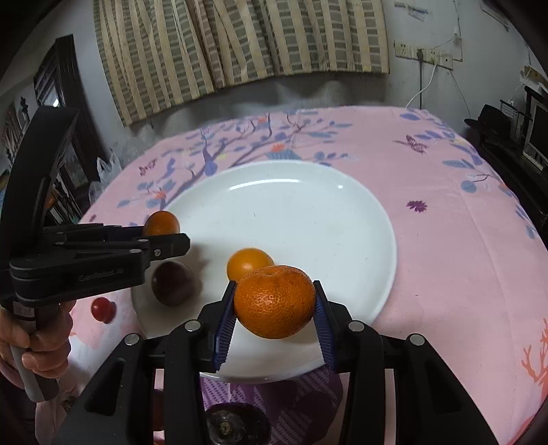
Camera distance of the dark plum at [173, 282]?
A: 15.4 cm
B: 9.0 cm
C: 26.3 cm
A
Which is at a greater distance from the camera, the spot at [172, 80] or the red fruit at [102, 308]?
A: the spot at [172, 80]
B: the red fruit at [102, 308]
A
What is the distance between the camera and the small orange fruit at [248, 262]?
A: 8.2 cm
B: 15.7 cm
B
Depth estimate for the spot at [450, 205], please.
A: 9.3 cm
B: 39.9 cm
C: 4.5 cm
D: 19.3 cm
D
